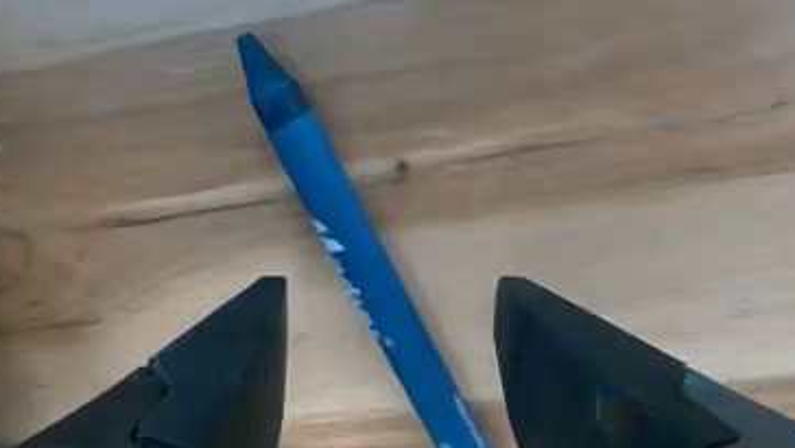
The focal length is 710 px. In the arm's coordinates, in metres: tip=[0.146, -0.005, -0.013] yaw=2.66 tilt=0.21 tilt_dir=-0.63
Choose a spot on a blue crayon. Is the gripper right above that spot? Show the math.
Blue crayon: at (368, 272)
Where the gripper would land: (406, 306)
Error right in the picture ≈ -0.006 m
Error up in the picture ≈ 0.006 m
Picture right, in the arm's axes = (cos(yaw), sin(yaw)) = (cos(2.66), sin(2.66)) = (-0.886, 0.463)
Picture up, in the arm's axes = (-sin(yaw), cos(yaw)) = (-0.463, -0.886)
Move = error right × picture right + error up × picture up = -0.006 × (-0.886, 0.463) + 0.006 × (-0.463, -0.886) = (0.003, -0.008) m
New position = tip + move = (0.146, -0.005) + (0.003, -0.008) = (0.149, -0.013) m
Distance to move = √(0.003² + (-0.008)²) = 0.009 m
Lined up (within 0.02 m)? 0.009 < 0.02, so yes
